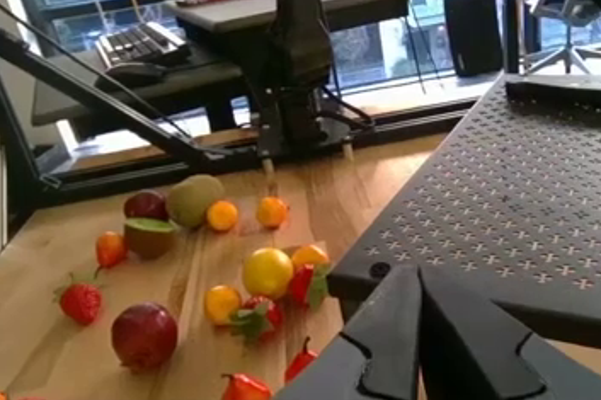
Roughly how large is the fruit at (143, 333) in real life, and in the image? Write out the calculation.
Actual span: about 4.6 cm
Endpoints: (129, 309), (160, 364)
Span in pixels = sqrt((160 - 129)^2 + (364 - 309)^2) = 63 px
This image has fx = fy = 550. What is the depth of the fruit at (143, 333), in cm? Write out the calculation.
Depth = focal length * actual span / span in pixels = 550 * 4.6 / 63 = 40.2 cm
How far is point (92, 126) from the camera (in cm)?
90.9
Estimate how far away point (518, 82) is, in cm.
43.4
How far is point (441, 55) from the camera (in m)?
3.66
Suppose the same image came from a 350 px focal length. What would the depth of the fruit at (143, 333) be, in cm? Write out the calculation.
Depth = focal length * actual span / span in pixels = 350 * 4.6 / 63 = 25.6 cm
